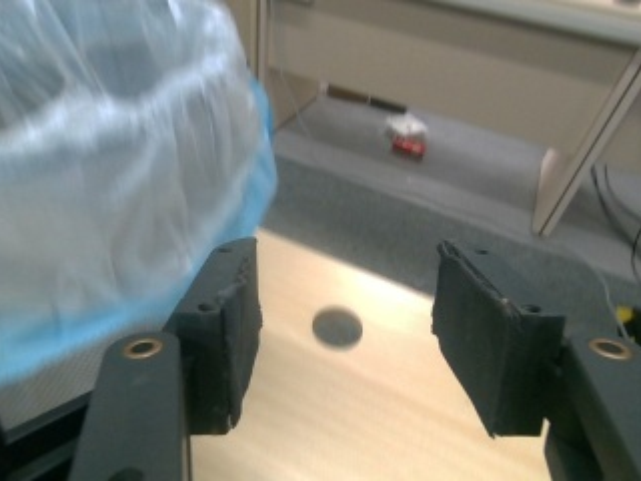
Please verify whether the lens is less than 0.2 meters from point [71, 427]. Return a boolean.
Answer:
True
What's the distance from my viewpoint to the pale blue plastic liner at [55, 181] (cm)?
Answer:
About 13.2 centimeters.
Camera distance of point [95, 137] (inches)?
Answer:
About 5.4 inches.
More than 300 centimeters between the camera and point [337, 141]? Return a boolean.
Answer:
False
